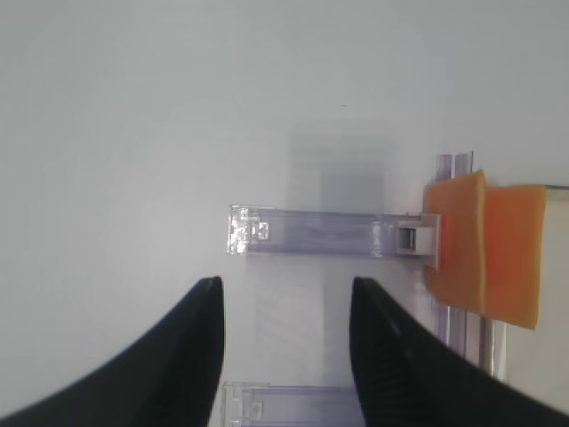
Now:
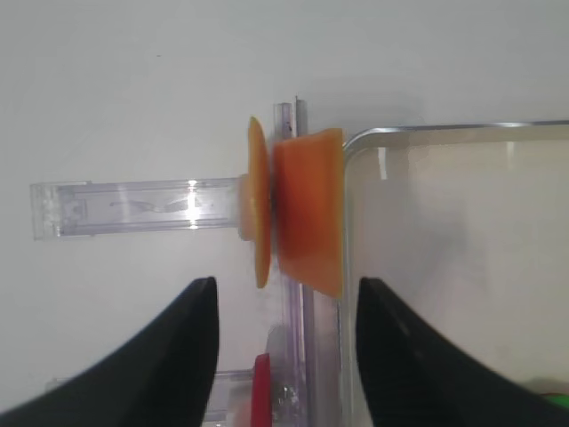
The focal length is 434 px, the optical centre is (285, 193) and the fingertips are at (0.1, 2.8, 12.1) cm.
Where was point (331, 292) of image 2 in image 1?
[522, 322]
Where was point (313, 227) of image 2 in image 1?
[507, 264]
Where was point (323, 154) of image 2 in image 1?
[528, 203]
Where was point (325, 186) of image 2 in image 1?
[530, 230]
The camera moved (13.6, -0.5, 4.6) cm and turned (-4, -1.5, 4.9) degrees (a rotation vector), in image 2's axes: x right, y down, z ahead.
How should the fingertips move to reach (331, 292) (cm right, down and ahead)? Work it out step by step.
In image 1: (522, 322)
Lens distortion: small
With the camera's turn undone = (522, 322) rotated by (4, 1.5, -4.9) degrees = (542, 270)
Disparity in x = 542 - 331 = 211 px
Pixels from centre = 542 - 285 = 257 px
Depth = (focal length * move right - pixels from centre * move ahead) / disparity = (434 * 13.6 - 257 * 4.6) / 211 = (5902.4 - 1182.2) / 211 = 4720.2 / 211 = 22.4 cm
Right of the camera = (x - centre x) * depth / focal length = (331 - 285) * 22.4 / 434 = 2.4 cm
Down from the camera = (y - centre y) * depth / focal length = (292 - 193) * 22.4 / 434 = 5.1 cm
Offset = (right, down, depth) - fingertips = (2.4, 5.1, 22.4) - (0.1, 2.8, 12.1) = (2.3, 2.3, 10.3) cm
Between the fingers? no
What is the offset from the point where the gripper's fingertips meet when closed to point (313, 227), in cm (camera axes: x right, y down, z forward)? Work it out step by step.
In image 1: (507, 264)
Lens distortion: small
With the camera's turn undone = (507, 264) rotated by (4, 1.5, -4.9) degrees = (524, 214)
Disparity in x = 524 - 313 = 211 px
Pixels from centre = 524 - 285 = 239 px
Depth = (focal length * move right - pixels from centre * move ahead) / disparity = (434 * 13.6 - 239 * 4.6) / 211 = (5902.4 - 1099.4) / 211 = 4803 / 211 = 22.8 cm
Right of the camera = (x - centre x) * depth / focal length = (313 - 285) * 22.8 / 434 = 1.5 cm
Down from the camera = (y - centre y) * depth / focal length = (227 - 193) * 22.8 / 434 = 1.8 cm
Offset = (right, down, depth) - fingertips = (1.5, 1.8, 22.8) - (0.1, 2.8, 12.1) = (1.4, -1.0, 10.7) cm
Between the fingers? no
